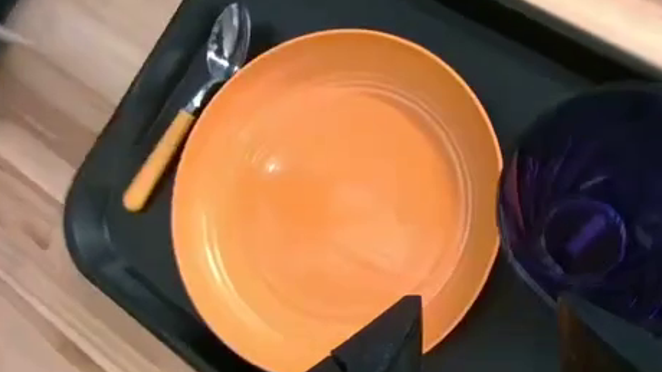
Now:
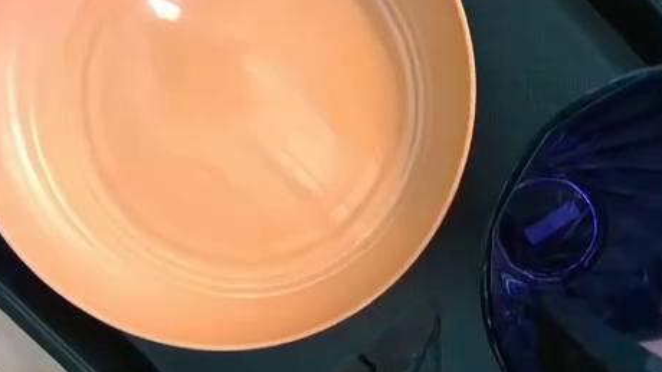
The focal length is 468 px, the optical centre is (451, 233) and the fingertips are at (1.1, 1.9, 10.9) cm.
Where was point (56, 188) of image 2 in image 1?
[230, 283]
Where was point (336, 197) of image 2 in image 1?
[410, 272]
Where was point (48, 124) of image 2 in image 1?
[223, 248]
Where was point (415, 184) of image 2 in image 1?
[469, 247]
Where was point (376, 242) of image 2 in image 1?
[441, 299]
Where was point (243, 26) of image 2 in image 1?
[330, 163]
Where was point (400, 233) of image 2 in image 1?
[461, 288]
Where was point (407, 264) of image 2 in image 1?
[465, 310]
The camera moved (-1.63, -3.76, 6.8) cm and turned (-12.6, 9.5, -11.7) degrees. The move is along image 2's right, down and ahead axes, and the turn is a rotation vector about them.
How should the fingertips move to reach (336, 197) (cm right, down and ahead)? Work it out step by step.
In image 1: (410, 272)
Lens distortion: small
Without the rotation = (410, 272) rotated by (12.6, -9.5, 11.7) degrees = (333, 151)
Parallax in y = 151 − 197 = -46 px
Pixels from centre = 151 − 233 = -82 px
Depth = (focal length × move down − pixels from centre × move ahead) ÷ parallax = (468 × (-3.76) − (-82) × 6.8) ÷ (-46) = (-1759.68 − (-557.6)) ÷ (-46) = -1202.08 ÷ (-46) = 26.1 cm
Right of the camera = (x − centre x) × depth ÷ focal length = (336 − 451) × 26.1 ÷ 468 = -6.4 cm
Down from the camera = (y − centre y) × depth ÷ focal length = (197 − 233) × 26.1 ÷ 468 = -2.0 cm
Offset = (right, down, depth) − fingertips = (-6.4, -2.0, 26.1) − (1.1, 1.9, 10.9) = (-7.5, -3.9, 15.2) cm
Between the fingers? no
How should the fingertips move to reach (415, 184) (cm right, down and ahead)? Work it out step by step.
In image 1: (469, 247)
Lens distortion: small
Without the rotation = (469, 247) rotated by (12.6, -9.5, 11.7) degrees = (398, 139)
Parallax in y = 139 − 184 = -45 px
Pixels from centre = 139 − 233 = -94 px
Depth = (focal length × move down − pixels from centre × move ahead) ÷ parallax = (468 × (-3.76) − (-94) × 6.8) ÷ (-45) = (-1759.68 − (-639.2)) ÷ (-45) = -1120.48 ÷ (-45) = 24.9 cm
Right of the camera = (x − centre x) × depth ÷ focal length = (415 − 451) × 24.9 ÷ 468 = -1.9 cm
Down from the camera = (y − centre y) × depth ÷ focal length = (184 − 233) × 24.9 ÷ 468 = -2.6 cm
Offset = (right, down, depth) − fingertips = (-1.9, -2.6, 24.9) − (1.1, 1.9, 10.9) = (-3.0, -4.5, 14.0) cm
Between the fingers? no
